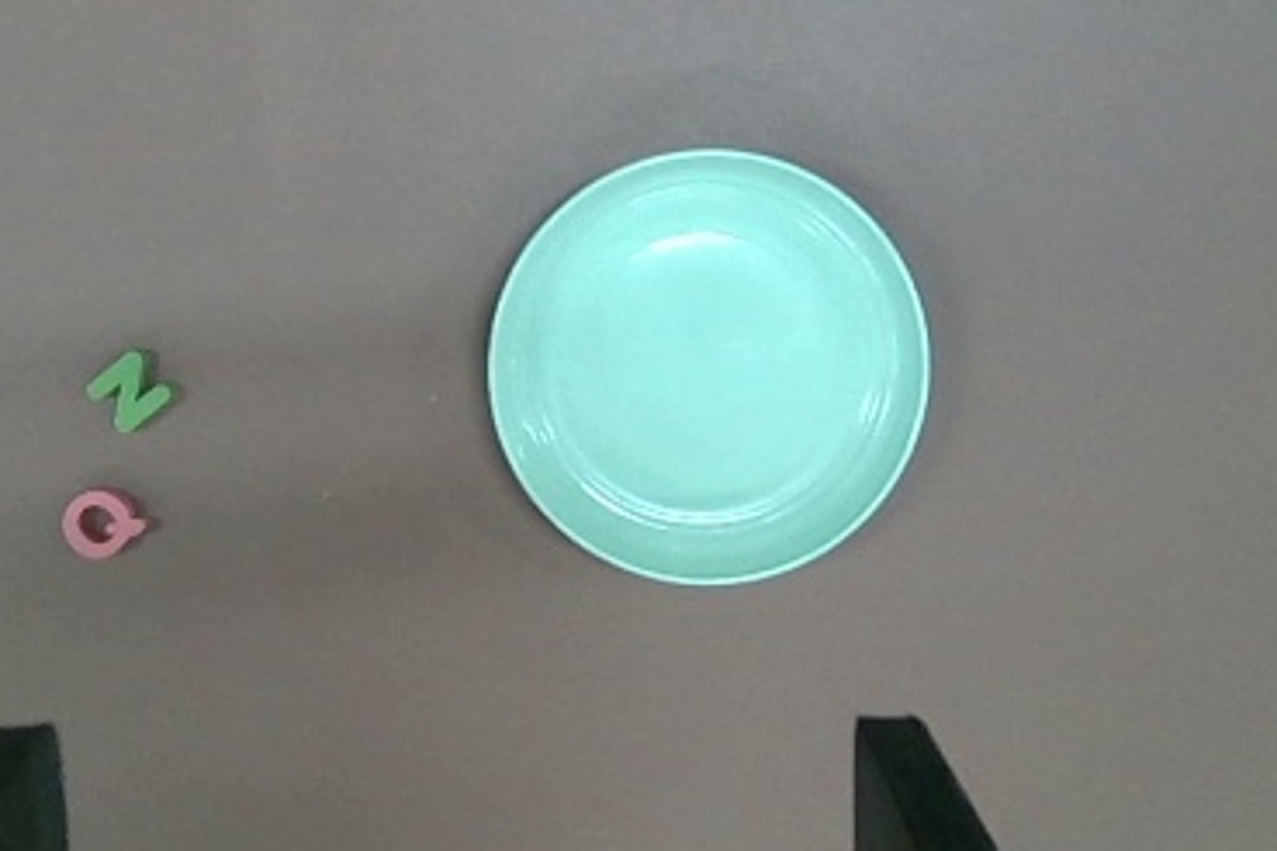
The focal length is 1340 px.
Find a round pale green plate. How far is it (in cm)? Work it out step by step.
Position in the image: (714, 354)
Edge pixels: (489, 368), (929, 368)
Span in the image = 929 - 489 = 440 px
True span: about 19.8 cm
Distance from the camera = focal length * true span / span in the image = 1340 * 19.8 / 440 = 60.3 cm
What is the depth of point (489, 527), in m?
0.636
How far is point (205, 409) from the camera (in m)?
0.635
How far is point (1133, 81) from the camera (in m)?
0.613
